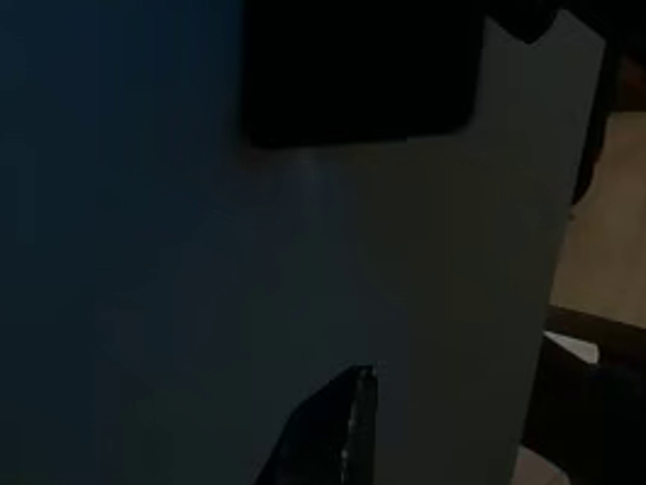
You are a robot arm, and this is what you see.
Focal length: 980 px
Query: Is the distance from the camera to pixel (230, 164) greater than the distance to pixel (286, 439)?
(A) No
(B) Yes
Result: B
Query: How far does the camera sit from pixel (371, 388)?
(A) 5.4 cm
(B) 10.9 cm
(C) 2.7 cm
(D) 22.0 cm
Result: B
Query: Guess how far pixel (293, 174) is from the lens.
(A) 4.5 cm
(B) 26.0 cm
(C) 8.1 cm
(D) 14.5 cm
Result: B
